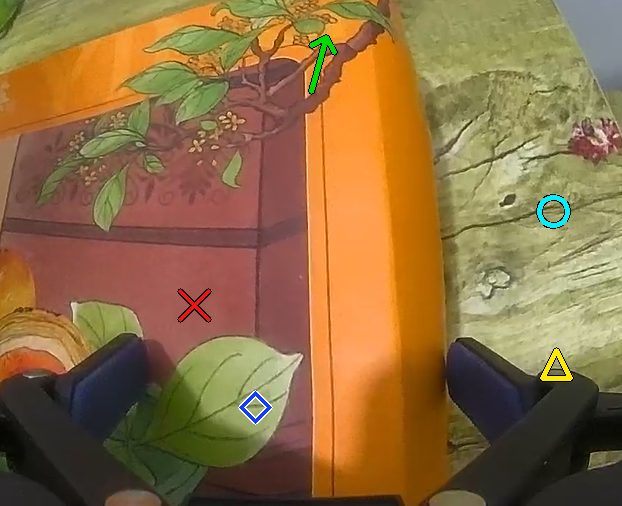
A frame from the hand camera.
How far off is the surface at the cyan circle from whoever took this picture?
roughly 211 mm
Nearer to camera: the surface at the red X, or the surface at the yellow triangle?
the surface at the red X
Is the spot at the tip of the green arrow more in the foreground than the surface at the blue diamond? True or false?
false
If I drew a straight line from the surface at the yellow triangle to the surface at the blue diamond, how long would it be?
roughly 115 mm
